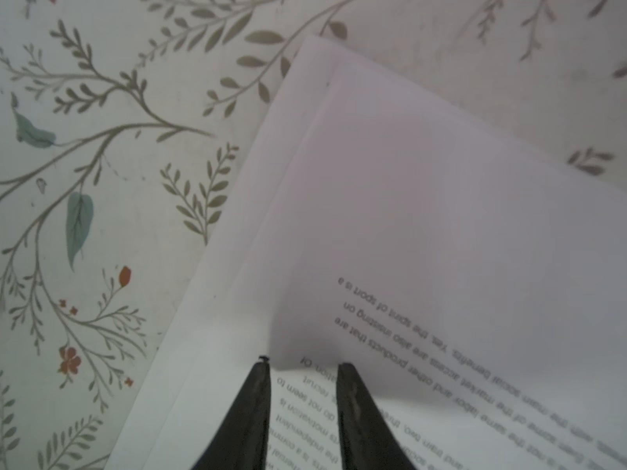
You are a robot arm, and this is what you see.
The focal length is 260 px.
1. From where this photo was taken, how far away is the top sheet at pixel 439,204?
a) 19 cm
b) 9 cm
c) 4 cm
b
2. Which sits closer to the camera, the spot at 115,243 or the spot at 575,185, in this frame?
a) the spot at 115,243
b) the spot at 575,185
b
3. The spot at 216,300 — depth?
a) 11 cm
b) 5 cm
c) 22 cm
a
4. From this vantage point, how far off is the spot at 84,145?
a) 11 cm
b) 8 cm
a
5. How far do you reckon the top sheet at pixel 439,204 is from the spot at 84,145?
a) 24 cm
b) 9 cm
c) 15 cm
c
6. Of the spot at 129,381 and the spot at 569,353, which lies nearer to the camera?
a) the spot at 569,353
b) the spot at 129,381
a
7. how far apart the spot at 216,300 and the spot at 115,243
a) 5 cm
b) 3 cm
a
